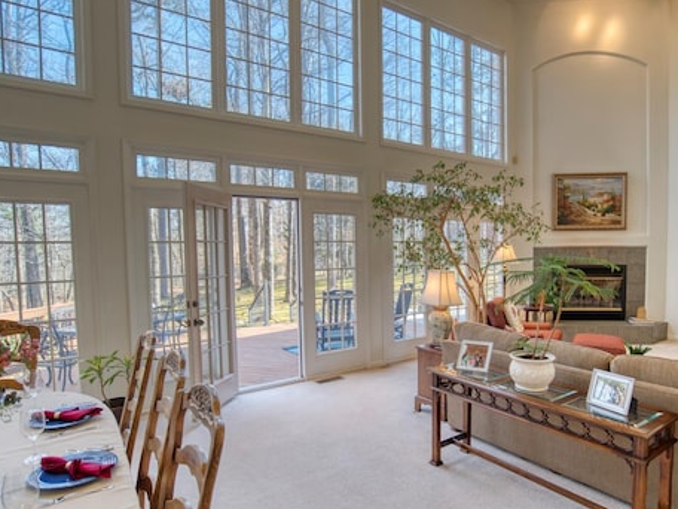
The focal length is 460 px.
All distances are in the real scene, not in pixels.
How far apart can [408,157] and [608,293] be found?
4050 millimetres

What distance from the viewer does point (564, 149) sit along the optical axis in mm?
7443

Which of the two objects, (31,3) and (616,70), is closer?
(31,3)

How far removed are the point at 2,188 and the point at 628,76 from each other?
27.2 feet

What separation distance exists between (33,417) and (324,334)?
397 cm

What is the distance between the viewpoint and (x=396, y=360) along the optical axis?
238 inches

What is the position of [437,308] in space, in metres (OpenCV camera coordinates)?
(1.02, 0.56, 4.62)

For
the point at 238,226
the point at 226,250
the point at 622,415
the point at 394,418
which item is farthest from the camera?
the point at 238,226

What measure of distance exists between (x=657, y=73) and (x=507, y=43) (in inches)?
94.7

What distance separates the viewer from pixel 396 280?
20.1 ft

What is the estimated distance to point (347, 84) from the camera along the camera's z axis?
5.79m

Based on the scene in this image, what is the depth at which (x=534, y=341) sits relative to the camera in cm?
277

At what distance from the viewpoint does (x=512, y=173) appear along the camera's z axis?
25.0 feet

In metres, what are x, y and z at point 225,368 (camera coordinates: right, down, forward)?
(-1.11, 1.14, 4.70)

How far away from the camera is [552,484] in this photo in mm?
2512

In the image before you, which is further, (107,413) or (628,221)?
(628,221)

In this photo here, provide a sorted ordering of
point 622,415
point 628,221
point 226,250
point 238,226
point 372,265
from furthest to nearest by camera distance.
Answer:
point 238,226 → point 628,221 → point 372,265 → point 226,250 → point 622,415

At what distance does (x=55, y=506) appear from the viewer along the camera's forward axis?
1.42 m

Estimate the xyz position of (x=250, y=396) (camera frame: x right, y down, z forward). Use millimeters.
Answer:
(-892, 1467, 4807)

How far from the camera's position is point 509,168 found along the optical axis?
7.61 metres

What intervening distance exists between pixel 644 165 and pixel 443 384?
20.3ft

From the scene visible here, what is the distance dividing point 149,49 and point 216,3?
0.86 m

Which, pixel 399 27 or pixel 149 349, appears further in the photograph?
pixel 399 27
